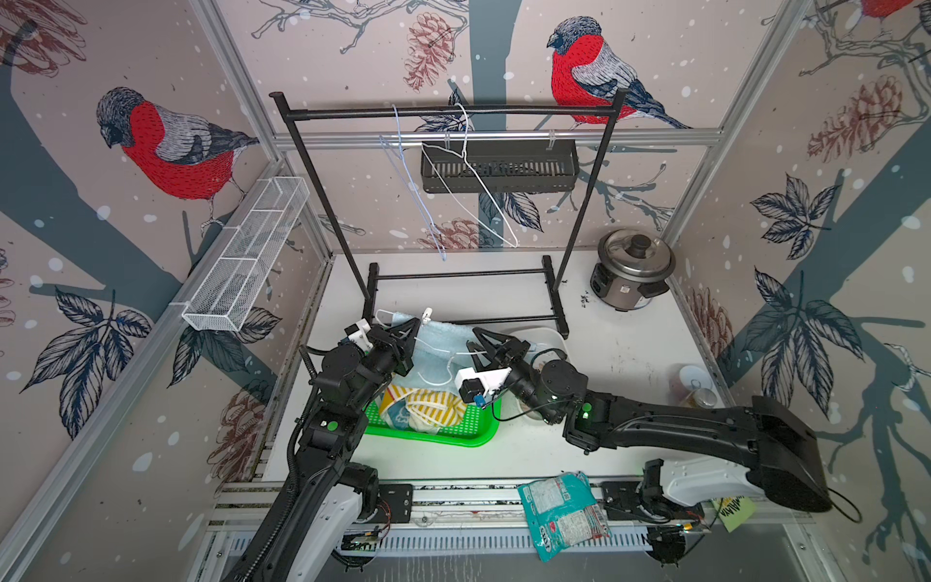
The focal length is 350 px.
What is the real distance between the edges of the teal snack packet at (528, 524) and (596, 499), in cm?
14.8
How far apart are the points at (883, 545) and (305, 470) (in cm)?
95.6
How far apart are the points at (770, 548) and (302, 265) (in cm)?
137.0
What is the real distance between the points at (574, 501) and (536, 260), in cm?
72.2
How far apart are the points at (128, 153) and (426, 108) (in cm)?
50.3
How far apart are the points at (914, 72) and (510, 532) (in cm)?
101.8
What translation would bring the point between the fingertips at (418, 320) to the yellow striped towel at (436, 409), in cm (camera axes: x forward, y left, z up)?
9.1, -2.6, -21.7
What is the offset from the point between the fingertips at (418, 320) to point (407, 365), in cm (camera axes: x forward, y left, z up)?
-5.5, 1.2, -7.9
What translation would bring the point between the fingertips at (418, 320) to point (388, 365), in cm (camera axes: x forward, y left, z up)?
-9.0, 4.0, -7.0
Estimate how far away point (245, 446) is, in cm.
85.4
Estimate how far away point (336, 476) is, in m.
0.525
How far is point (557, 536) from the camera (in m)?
0.683
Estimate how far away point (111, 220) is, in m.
0.556
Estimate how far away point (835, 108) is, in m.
0.634
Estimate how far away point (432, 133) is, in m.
0.948
